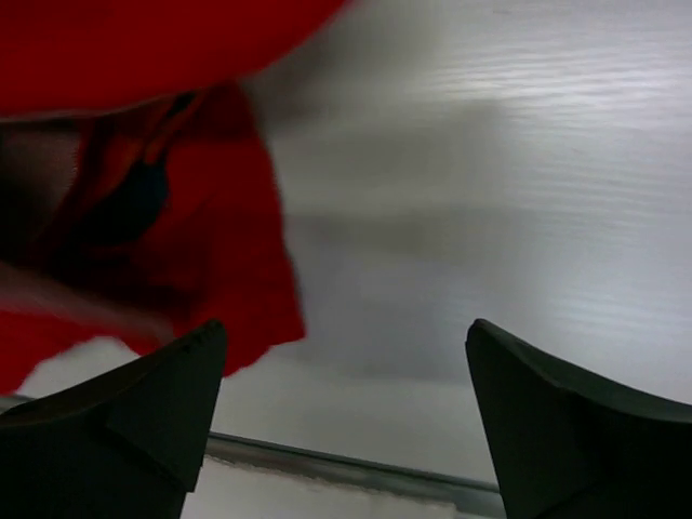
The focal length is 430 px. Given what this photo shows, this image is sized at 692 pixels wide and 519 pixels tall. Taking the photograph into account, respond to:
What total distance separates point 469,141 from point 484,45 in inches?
1.47

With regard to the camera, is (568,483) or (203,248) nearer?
(568,483)

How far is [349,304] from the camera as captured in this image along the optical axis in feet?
0.726

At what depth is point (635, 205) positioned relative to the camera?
173 millimetres

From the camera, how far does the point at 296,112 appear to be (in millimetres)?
198

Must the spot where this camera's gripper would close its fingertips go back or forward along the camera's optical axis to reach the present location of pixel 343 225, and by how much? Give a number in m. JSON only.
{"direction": "forward", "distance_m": 0.060}

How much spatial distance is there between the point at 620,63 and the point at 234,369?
235 millimetres

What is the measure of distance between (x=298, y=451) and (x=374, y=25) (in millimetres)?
238

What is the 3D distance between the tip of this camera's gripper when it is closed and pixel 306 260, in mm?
79

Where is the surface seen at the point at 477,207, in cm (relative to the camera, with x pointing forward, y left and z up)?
(19.0, -5.6, 2.5)

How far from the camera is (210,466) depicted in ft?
0.938

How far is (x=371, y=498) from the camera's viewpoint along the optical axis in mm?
254

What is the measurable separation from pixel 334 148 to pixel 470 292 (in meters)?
0.093

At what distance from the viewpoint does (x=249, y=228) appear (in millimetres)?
220

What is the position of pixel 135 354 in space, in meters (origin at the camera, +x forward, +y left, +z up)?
(0.276, 0.141, -0.060)

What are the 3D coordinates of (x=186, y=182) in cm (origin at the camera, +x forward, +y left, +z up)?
(21.3, 8.3, 4.0)

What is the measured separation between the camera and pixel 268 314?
0.756 feet

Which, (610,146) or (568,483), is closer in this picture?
(568,483)

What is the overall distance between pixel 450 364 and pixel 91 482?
174 mm

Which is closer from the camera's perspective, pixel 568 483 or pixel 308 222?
pixel 568 483

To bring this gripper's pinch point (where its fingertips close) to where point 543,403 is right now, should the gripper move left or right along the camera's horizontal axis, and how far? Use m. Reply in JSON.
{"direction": "right", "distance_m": 0.044}

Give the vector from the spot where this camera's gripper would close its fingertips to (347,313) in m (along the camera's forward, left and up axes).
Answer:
(0.074, 0.000, -0.003)

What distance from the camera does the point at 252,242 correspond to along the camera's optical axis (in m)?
0.222

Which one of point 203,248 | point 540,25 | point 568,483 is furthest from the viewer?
point 203,248

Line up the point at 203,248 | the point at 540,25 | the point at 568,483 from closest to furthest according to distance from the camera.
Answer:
the point at 568,483 → the point at 540,25 → the point at 203,248

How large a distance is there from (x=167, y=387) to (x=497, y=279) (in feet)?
0.491

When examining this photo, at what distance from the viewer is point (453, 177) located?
7.42 inches
